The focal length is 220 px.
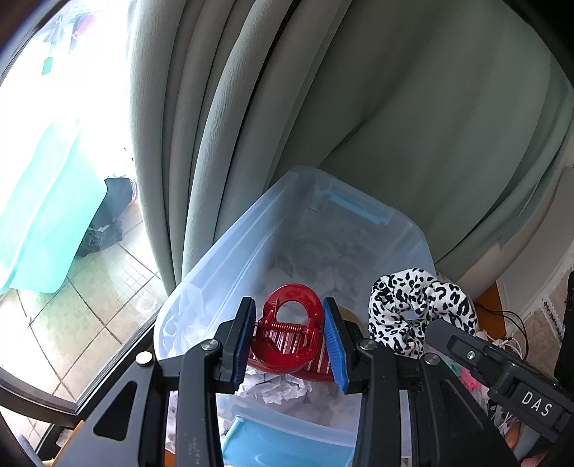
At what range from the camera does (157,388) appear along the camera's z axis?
0.189ft

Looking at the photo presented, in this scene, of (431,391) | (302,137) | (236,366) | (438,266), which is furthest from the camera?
(438,266)

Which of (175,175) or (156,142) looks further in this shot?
(175,175)

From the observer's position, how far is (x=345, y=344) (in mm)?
79

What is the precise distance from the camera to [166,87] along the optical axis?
0.160 meters

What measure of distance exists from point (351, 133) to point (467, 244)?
1.395 ft

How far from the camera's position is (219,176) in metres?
0.216

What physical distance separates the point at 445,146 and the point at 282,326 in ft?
1.594

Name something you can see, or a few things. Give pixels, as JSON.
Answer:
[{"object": "clear container", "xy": [251, 244]}]

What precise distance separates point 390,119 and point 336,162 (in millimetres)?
164

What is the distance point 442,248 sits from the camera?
48.5 cm

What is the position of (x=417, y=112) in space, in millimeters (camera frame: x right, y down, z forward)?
(259, -265, 317)

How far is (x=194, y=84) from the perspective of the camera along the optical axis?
6.65 inches

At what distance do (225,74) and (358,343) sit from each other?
22.4 centimetres

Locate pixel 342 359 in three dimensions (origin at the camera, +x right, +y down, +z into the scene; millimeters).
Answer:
(22, 43, 74)

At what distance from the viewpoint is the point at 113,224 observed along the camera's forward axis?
0.951 meters

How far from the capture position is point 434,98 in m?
0.283

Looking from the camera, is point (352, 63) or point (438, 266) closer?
point (352, 63)
